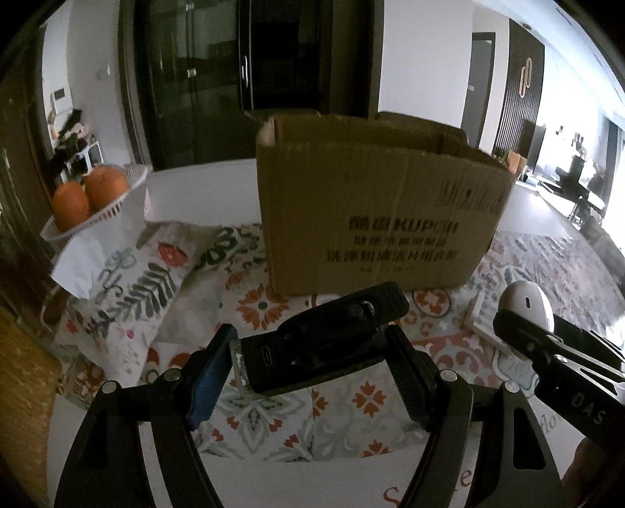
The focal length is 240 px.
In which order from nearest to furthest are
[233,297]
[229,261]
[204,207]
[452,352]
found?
[452,352]
[233,297]
[229,261]
[204,207]

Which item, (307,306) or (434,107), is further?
(434,107)

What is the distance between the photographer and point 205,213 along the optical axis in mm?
363

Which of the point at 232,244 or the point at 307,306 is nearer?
the point at 307,306

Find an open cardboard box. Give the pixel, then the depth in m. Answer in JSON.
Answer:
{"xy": [375, 219], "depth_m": 0.177}

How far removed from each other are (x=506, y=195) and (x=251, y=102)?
1.428 m

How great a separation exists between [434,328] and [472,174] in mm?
152

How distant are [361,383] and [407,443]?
68 mm

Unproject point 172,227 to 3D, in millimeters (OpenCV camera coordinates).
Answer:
(-154, -43, 236)

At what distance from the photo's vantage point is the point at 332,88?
3.938ft

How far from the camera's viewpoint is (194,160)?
138.9 cm

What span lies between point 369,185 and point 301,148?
0.175 feet

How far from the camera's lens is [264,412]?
0.161 meters

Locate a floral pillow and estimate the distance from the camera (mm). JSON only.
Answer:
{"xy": [133, 274], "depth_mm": 183}

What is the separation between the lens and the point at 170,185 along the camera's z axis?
45.4 centimetres

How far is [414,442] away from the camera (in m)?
0.138

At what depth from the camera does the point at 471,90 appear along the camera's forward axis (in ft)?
6.208

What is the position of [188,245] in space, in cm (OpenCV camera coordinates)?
(-13.8, -2.3, 24.7)

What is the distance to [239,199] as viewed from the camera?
39.1 cm
